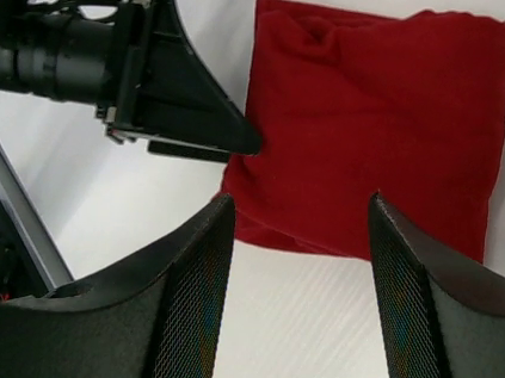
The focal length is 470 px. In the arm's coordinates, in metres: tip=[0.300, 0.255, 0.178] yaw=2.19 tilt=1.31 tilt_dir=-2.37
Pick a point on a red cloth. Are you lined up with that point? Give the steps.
Red cloth: at (368, 104)
Spot straight below the gripper: (439, 261)
Error right in the image ≈ -0.021 m
Error up in the image ≈ 0.090 m
Image right, in the arm's axes = (cos(yaw), sin(yaw)) = (cos(2.19), sin(2.19)) = (-0.580, 0.814)
Image up, in the arm's axes = (-sin(yaw), cos(yaw)) = (-0.814, -0.580)
Move = error right * image right + error up * image up = -0.021 * (-0.580, 0.814) + 0.090 * (-0.814, -0.580) = (-0.061, -0.069) m
Target = tip + move = (0.300, 0.255) + (-0.061, -0.069) = (0.239, 0.186) m
Distance to move = sqrt((-0.061)^2 + (-0.069)^2) = 0.092 m
Lined up (within 0.02 m)? 0.092 >= 0.02, so no
